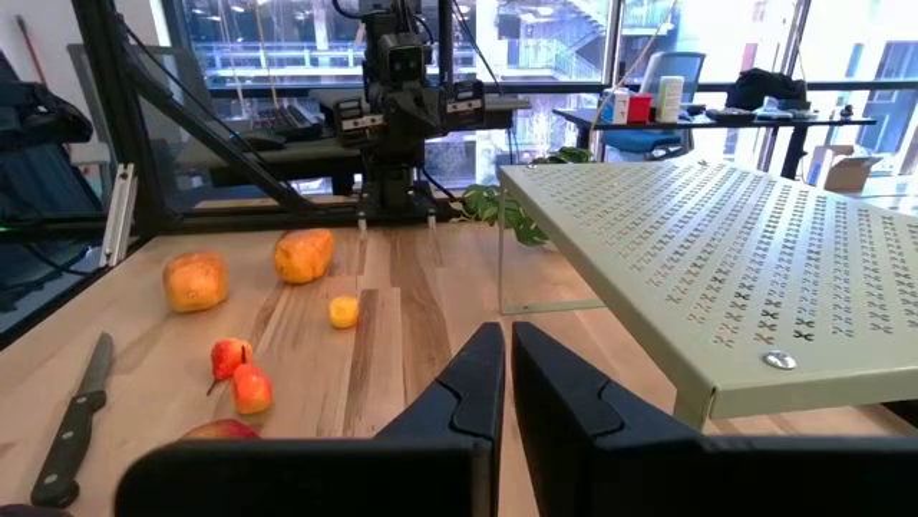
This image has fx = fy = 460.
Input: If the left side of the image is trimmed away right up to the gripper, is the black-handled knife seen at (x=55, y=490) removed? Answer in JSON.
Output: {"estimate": "yes"}
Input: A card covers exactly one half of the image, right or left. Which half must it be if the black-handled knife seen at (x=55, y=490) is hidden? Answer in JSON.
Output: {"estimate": "left"}
